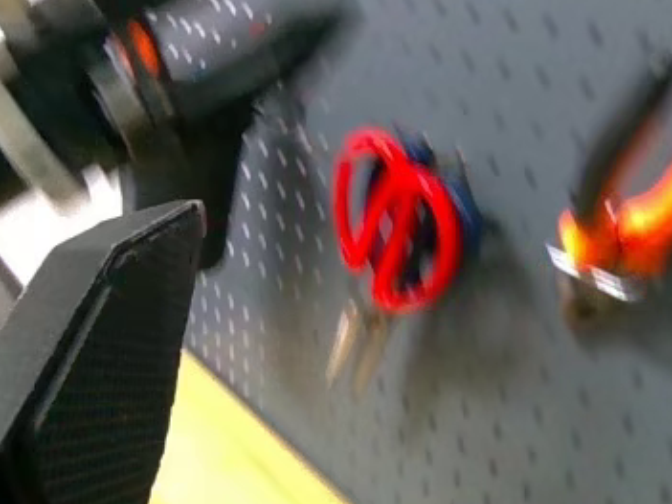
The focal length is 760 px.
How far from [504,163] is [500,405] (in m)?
0.135

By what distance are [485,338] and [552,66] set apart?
152mm

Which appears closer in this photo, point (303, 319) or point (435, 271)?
point (435, 271)

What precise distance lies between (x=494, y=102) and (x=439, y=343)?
15.0 centimetres

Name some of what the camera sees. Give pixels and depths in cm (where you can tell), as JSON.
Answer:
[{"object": "pliers", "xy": [663, 188]}, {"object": "scissors", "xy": [397, 221], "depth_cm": 36.0}]

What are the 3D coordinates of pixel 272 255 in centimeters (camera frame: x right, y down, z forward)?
(-4.6, 0.1, 56.5)

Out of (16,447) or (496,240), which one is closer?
(16,447)

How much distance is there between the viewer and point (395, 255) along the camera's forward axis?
370 mm

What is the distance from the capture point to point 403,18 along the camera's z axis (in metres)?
0.385

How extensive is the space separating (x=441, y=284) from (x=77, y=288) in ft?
0.972

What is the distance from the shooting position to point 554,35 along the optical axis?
313mm

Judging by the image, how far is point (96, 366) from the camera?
0.072 metres

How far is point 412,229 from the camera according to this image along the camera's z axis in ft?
1.183

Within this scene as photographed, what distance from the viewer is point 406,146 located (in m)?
0.376

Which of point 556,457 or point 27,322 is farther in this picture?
point 556,457

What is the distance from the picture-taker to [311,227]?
1.671ft

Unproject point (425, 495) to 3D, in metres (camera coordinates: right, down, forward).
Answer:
(0.057, 0.152, 0.491)

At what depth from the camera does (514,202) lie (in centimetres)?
35.7
